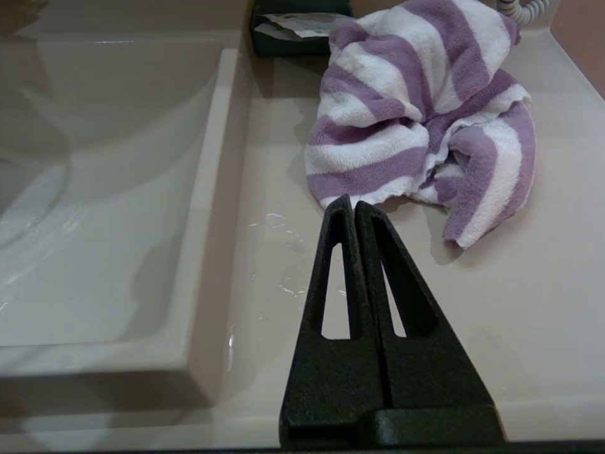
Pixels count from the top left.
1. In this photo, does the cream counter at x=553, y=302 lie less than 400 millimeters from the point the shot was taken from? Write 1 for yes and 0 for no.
1
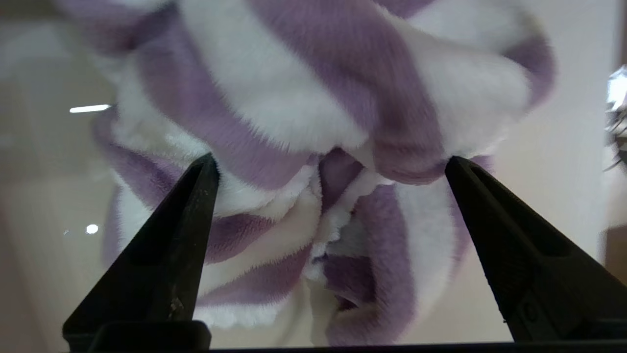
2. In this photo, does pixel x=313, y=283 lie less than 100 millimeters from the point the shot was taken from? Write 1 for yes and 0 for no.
0
